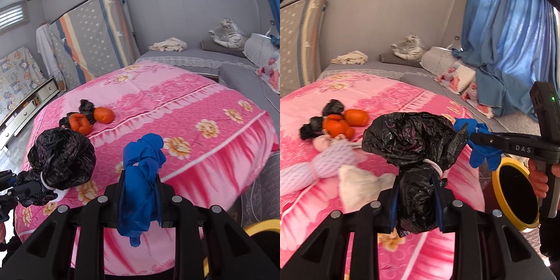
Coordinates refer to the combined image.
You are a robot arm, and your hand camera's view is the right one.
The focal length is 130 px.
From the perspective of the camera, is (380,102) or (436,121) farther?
(380,102)

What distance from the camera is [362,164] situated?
8.07 inches

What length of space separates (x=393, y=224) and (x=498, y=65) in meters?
1.585

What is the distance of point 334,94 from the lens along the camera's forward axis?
377 millimetres

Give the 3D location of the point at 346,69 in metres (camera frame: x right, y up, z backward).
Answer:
(-0.788, 0.784, -1.131)

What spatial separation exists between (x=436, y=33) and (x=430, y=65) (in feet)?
3.004

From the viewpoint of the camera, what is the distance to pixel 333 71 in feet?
3.412

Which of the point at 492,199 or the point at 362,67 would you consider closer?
the point at 492,199

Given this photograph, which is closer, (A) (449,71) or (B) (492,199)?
(B) (492,199)

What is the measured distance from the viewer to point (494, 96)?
3.171 ft

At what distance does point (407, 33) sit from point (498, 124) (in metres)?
2.119

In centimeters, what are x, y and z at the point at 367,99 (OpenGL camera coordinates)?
(-16.8, 13.5, -39.5)

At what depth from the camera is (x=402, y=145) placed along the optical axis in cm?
12.1

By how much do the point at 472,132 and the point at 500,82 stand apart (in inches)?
44.71

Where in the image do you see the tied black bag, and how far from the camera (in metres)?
[413, 146], 0.124 metres

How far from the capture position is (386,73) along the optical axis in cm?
132.5

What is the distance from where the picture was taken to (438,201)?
7.7 centimetres

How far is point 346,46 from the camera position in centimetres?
150.8

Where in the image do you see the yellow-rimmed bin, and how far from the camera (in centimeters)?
[497,179], 30.2 centimeters
